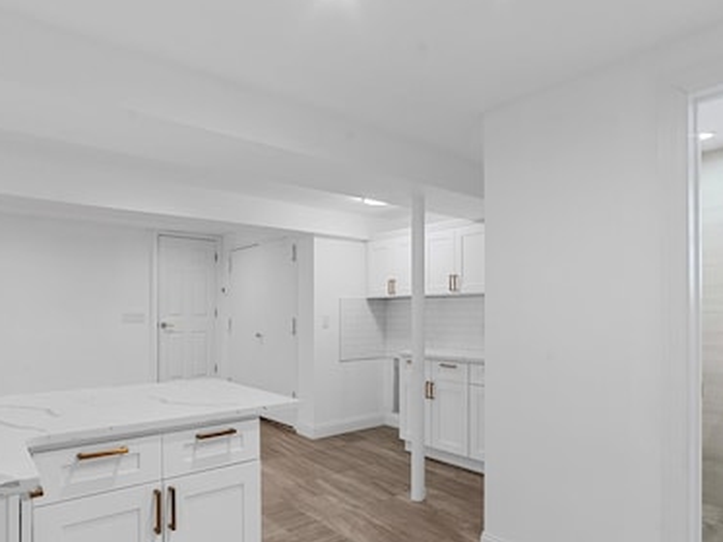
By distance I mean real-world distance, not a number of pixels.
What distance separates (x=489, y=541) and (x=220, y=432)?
5.18 ft

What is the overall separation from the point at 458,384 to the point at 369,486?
1092mm

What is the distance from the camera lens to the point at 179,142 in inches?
115

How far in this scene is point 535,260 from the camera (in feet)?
7.96

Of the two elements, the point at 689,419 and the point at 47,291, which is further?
the point at 47,291

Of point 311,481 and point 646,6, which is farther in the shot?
point 311,481

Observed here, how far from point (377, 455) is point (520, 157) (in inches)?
114

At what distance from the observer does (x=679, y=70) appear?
2002 millimetres

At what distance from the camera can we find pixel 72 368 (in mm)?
4520

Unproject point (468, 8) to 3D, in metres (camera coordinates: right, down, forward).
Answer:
(0.37, -0.91, 1.84)

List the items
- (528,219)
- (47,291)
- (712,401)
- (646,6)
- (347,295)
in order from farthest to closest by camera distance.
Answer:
1. (347,295)
2. (47,291)
3. (712,401)
4. (528,219)
5. (646,6)

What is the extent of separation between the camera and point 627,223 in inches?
83.4

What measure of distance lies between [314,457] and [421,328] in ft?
5.66

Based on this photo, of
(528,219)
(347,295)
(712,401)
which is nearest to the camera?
(528,219)

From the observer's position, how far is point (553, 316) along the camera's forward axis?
2.34 meters

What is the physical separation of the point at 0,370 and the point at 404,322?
3.80 metres

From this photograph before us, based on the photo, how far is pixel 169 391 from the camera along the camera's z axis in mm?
2126

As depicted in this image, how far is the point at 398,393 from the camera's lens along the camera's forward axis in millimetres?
5410

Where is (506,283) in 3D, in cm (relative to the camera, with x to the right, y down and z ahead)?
(73, 7, 255)

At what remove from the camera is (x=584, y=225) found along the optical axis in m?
2.26

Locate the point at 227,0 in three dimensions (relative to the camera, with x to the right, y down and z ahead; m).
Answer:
(-0.46, -0.91, 1.77)

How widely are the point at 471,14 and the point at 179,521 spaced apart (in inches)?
82.1

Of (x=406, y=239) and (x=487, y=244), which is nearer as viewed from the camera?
(x=487, y=244)
